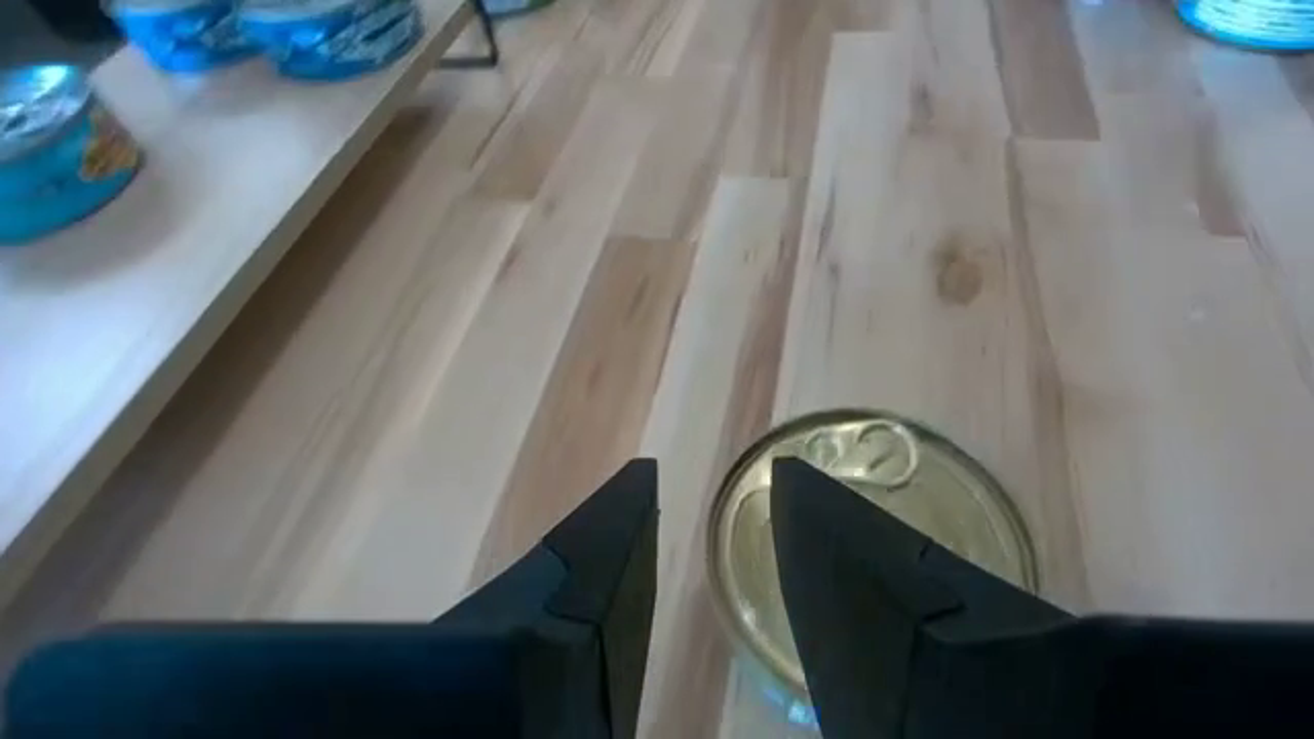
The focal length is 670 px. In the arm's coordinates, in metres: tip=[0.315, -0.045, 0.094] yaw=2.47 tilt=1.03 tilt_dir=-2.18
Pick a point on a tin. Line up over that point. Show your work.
Tin: at (70, 157)
Spot straight below the gripper: (737, 671)
Offset right in the image ≈ -0.262 m
Offset up in the image ≈ 0.190 m
Image right, in the arm's axes = (cos(yaw), sin(yaw)) = (cos(2.47), sin(2.47)) = (-0.783, 0.622)
Image up, in the arm's axes = (-sin(yaw), cos(yaw)) = (-0.622, -0.783)
Move = offset right × image right + offset up × image up = -0.262 × (-0.783, 0.622) + 0.190 × (-0.622, -0.783) = (0.087, -0.312) m
New position = tip + move = (0.315, -0.045) + (0.087, -0.312) = (0.402, -0.357) m
Length of the move = √(0.087² + (-0.312)²) = 0.324 m
Lined up to begin with (within 0.02 m)? 0.324 ≥ 0.02, so no
